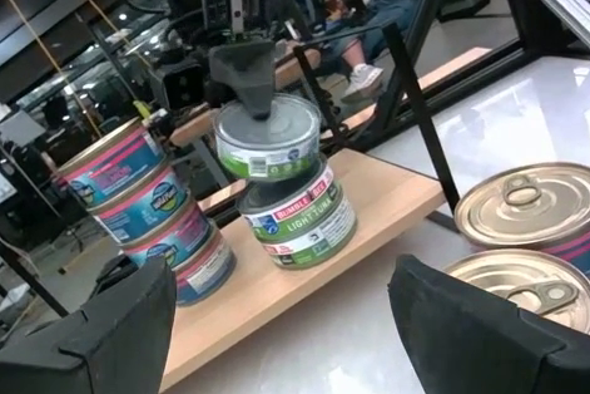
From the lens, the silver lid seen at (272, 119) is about 33 cm away.
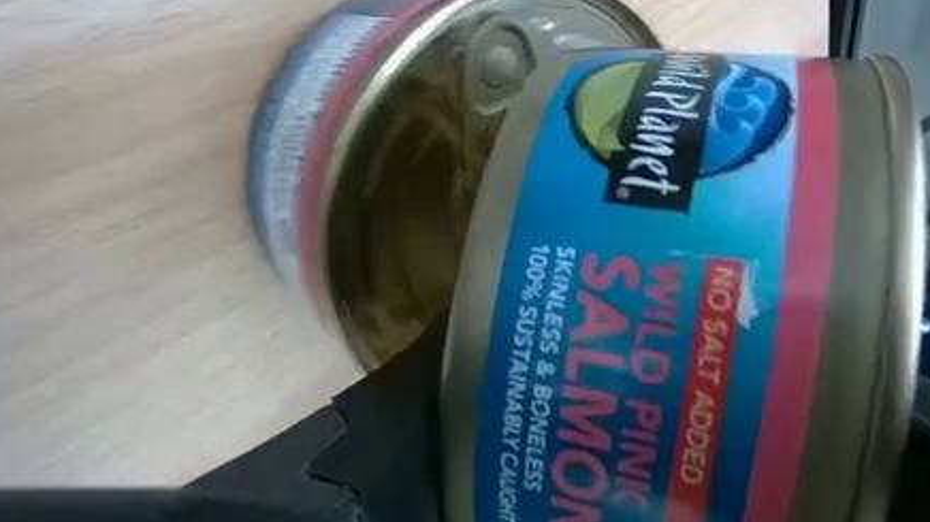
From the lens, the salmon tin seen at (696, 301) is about 7 cm away.
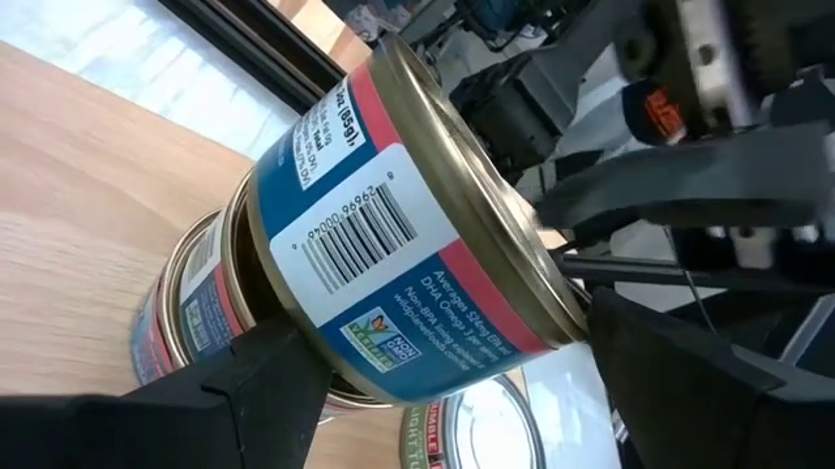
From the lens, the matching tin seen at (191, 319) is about 11 cm away.
